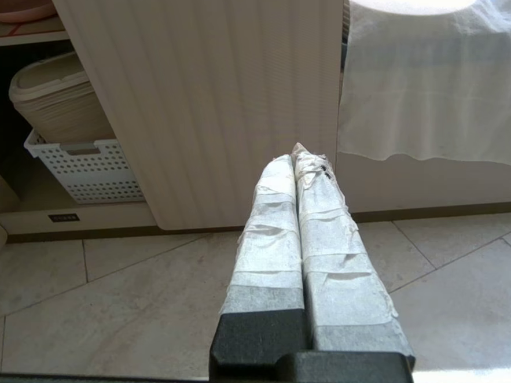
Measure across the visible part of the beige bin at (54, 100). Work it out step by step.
Physical size ≈ 17.9 cm
Edges: (37, 62), (74, 142)
Size in the image = √((74 - 37)² + (142 - 62)²) = 88 px
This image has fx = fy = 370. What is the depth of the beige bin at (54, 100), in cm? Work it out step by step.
Depth = focal length × physical size / size in the image = 370 × 17.9 / 88 = 75.3 cm
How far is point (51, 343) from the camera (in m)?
0.76
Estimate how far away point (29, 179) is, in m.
1.00
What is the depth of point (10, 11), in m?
0.74
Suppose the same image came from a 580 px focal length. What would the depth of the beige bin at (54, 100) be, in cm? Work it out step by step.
Depth = focal length × physical size / size in the image = 580 × 17.9 / 88 = 118.0 cm
